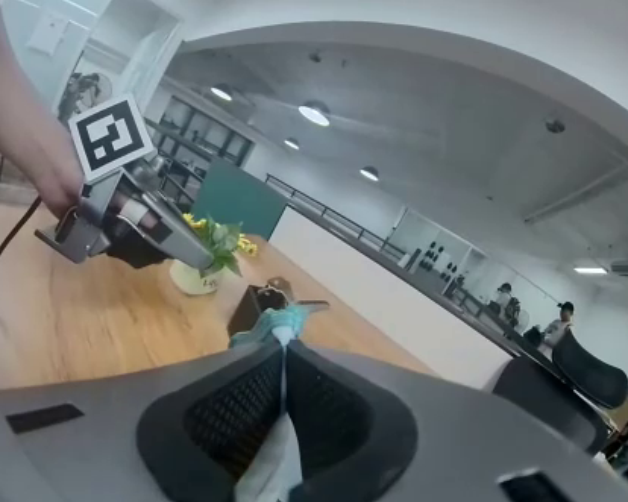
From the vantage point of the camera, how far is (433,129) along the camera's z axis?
11.417ft

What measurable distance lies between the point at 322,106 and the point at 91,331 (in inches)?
142.96

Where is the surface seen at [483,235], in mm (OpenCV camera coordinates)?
(3880, -272, 4721)

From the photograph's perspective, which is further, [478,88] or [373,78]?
[373,78]

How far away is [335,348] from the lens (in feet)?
2.012

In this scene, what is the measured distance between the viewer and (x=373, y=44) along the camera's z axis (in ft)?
3.788

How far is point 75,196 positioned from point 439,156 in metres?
5.168

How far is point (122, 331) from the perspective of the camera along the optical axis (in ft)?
0.948

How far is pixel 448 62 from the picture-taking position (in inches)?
82.80

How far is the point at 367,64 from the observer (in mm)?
2711

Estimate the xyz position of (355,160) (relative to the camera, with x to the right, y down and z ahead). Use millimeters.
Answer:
(969, -2026, 4906)

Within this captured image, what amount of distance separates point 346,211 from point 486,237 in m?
3.310

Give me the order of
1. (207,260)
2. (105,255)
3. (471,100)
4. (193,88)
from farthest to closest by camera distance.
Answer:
(193,88), (471,100), (105,255), (207,260)

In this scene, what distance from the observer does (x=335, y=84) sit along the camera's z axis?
3408 millimetres

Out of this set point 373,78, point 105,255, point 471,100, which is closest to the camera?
point 105,255

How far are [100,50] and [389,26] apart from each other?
3982 millimetres

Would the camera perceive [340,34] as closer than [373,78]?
Yes

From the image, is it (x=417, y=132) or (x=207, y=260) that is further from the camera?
(x=417, y=132)

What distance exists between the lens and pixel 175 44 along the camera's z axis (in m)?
1.959

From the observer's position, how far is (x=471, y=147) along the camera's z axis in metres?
3.369

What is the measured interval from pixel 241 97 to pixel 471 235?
617.3 centimetres

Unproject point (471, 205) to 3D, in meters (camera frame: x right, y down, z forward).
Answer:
(3.566, -0.951, 4.677)

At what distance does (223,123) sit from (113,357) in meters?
5.593
